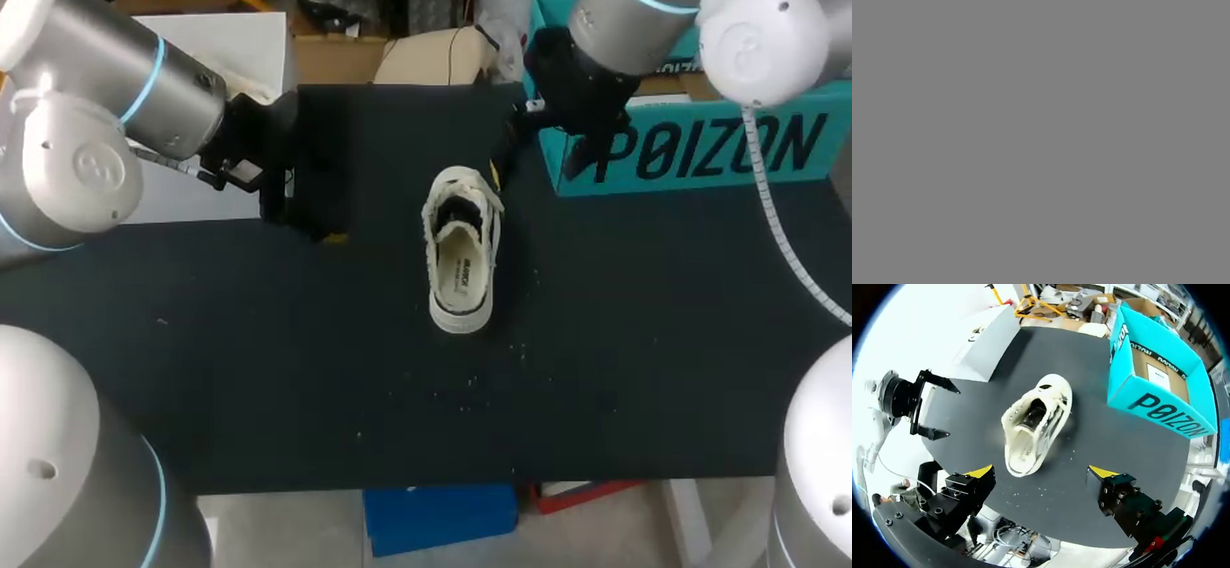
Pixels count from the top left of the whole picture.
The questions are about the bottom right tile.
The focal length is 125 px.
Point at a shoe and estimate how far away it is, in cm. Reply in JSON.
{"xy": [1032, 426], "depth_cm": 24.0}
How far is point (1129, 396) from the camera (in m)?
0.20
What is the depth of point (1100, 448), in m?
0.28
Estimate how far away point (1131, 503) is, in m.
0.05
